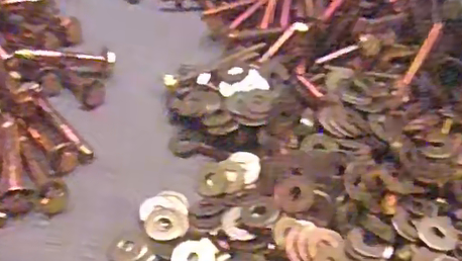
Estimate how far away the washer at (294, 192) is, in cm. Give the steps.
Edges: (273, 196), (315, 196)
True size ≈ 2.3 cm
Size in the image = 315 - 273 = 42 px
Focal length ≈ 570 px
Distance from the camera = focal length · true size / size in the image = 570 · 2.3 / 42 = 31.2 cm
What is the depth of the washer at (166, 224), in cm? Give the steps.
Edges: (143, 224), (189, 224)
True size ≈ 2.6 cm
Size in the image = 189 - 143 = 46 px
Distance from the camera = focal length · true size / size in the image = 570 · 2.6 / 46 = 32.2 cm
